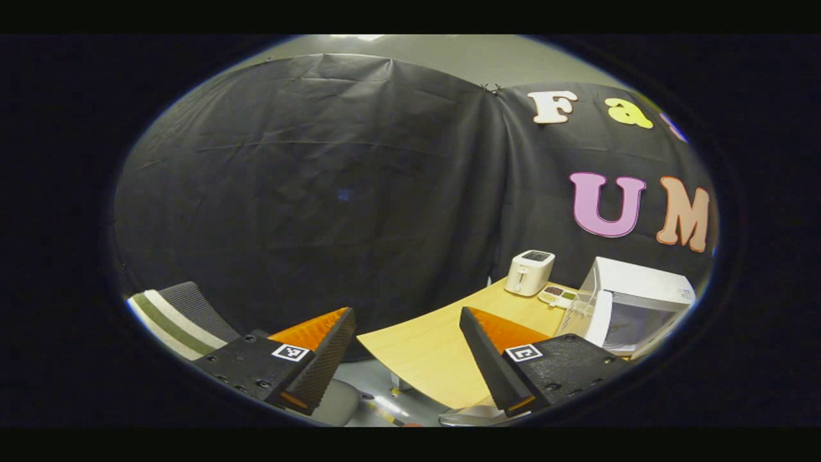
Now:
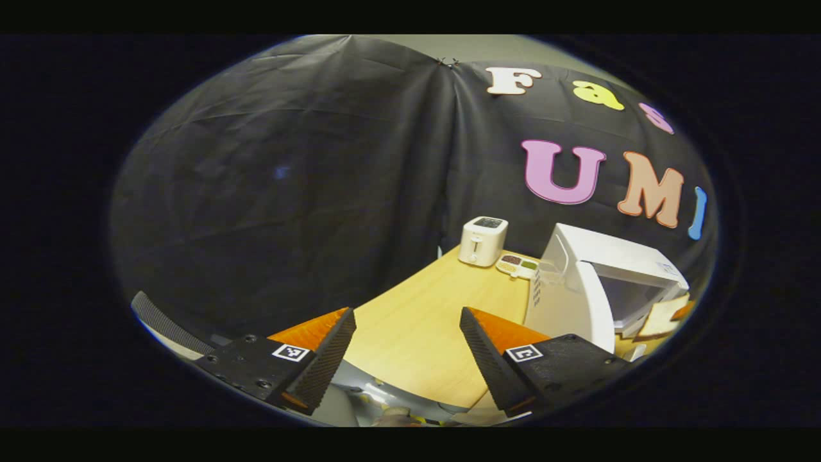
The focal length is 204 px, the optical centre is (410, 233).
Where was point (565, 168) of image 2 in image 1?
[610, 200]
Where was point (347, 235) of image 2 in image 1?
[407, 259]
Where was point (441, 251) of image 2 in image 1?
[490, 281]
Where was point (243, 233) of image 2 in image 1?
[314, 248]
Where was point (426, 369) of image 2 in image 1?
[454, 379]
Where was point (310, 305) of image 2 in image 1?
[363, 318]
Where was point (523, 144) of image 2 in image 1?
[571, 177]
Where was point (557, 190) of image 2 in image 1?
[603, 223]
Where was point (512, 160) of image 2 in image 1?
[561, 193]
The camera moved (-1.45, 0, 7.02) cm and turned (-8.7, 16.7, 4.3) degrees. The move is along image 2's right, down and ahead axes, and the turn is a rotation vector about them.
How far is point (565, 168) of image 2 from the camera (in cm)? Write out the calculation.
Match in image 1: (610, 200)
Lens distortion: too large to triangulate
Estimated depth ≈ 52.9 cm
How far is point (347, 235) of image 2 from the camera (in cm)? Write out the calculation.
Match in image 1: (407, 259)
Lens distortion: small
Corrected for the turn = (407, 259) rotated by (8.7, -16.7, -4.3) degrees = (347, 231)
Disparity in y = 231 - 235 = -4 px, too small to triangulate
Estimated depth ≈ 60.1 cm
